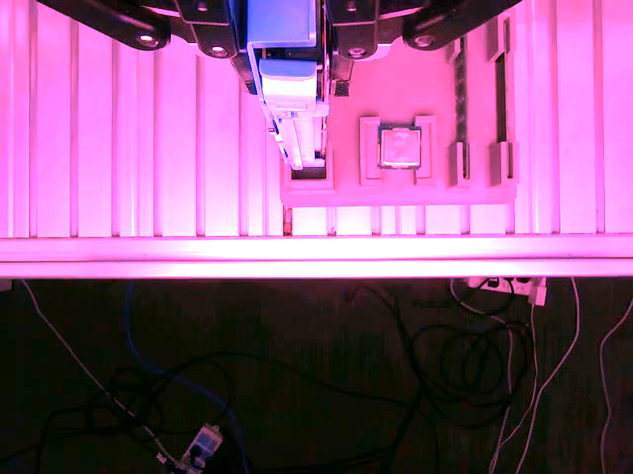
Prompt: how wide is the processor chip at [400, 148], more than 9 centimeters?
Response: No.

